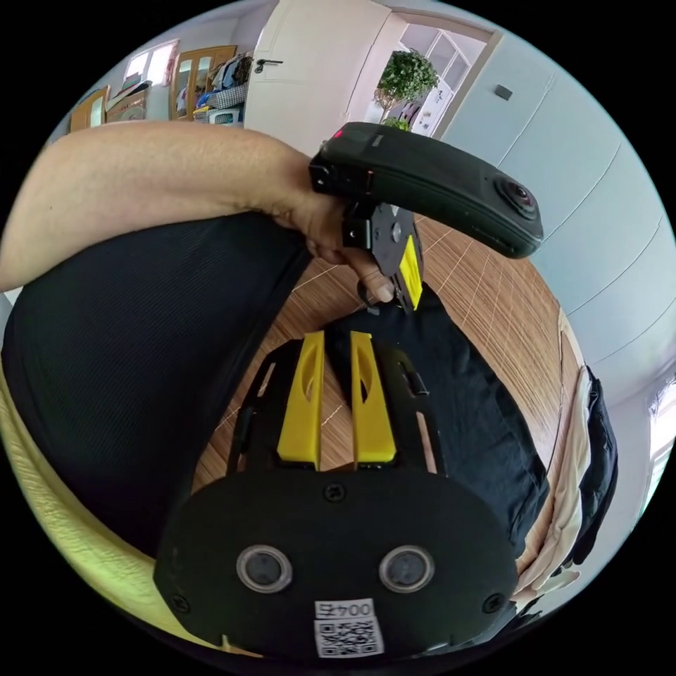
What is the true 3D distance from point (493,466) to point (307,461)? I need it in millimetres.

312 mm

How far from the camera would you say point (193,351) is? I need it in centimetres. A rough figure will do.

14 cm

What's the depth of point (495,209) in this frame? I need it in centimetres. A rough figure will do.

6 cm

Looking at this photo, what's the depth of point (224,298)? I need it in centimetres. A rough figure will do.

16 cm

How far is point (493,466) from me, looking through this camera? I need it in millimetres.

203 mm

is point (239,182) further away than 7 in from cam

nope

